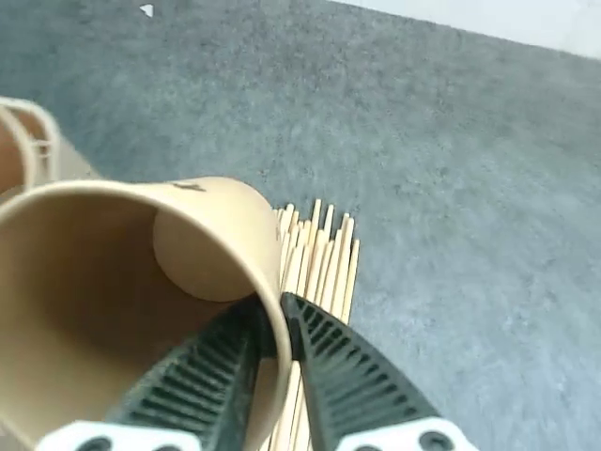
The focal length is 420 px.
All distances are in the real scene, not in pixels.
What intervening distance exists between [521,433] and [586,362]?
0.08 metres

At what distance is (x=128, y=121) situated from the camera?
330mm

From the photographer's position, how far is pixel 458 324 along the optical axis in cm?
32.9

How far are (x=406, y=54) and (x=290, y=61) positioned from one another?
0.343ft

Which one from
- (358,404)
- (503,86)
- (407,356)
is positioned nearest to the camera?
(358,404)

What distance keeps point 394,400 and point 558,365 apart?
312 mm

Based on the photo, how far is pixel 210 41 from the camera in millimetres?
356

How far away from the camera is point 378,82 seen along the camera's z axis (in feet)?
1.21

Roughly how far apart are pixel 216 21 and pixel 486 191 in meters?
0.27

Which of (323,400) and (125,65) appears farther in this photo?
(125,65)

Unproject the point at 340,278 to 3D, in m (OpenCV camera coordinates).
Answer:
(0.023, 0.040, 0.325)

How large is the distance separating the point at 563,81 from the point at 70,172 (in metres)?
0.42

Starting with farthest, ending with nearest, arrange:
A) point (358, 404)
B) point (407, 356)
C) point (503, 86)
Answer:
point (503, 86) > point (407, 356) > point (358, 404)

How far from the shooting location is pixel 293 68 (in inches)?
14.21

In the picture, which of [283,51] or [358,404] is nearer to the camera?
[358,404]

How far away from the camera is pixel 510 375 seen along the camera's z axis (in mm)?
325

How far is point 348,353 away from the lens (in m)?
0.10

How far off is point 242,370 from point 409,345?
24.7cm

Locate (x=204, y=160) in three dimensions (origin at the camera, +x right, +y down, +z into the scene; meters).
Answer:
(-0.083, -0.051, 0.331)

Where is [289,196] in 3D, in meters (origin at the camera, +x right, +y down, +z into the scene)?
(-0.017, -0.023, 0.333)

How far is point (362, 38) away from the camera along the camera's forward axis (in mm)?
377

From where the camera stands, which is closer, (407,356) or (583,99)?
(407,356)

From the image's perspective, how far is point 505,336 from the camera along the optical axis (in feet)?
1.09
